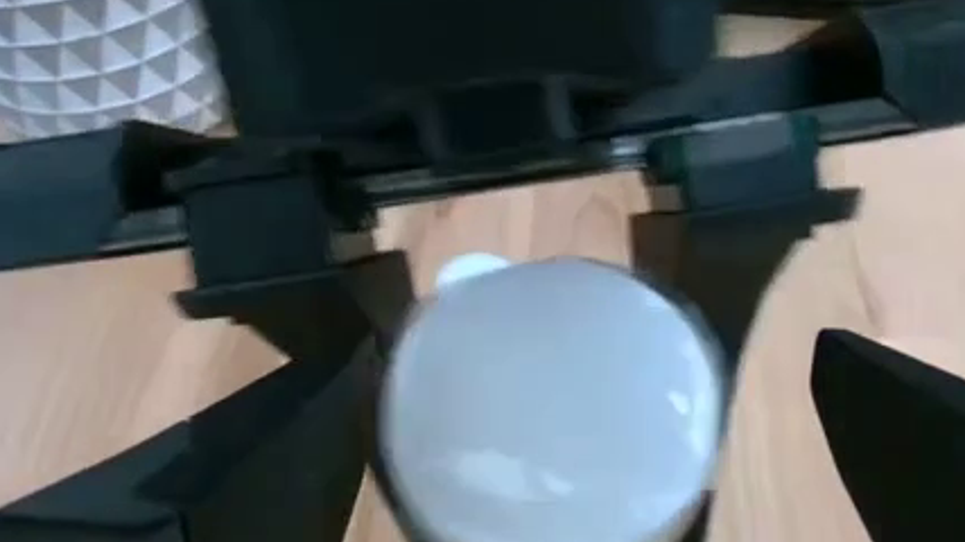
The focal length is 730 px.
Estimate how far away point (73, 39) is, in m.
0.284
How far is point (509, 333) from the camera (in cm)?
10.1
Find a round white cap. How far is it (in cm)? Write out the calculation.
Location: (552, 409)
Edge pixels: (388, 380), (714, 462)
Span in the image = √((714 - 388)² + (462 - 380)²) = 336 px
Physical span ≈ 4.4 cm
Distance from the camera = focal length × physical span / span in the image = 730 × 4.4 / 336 = 9.6 cm
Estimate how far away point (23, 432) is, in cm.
26.2
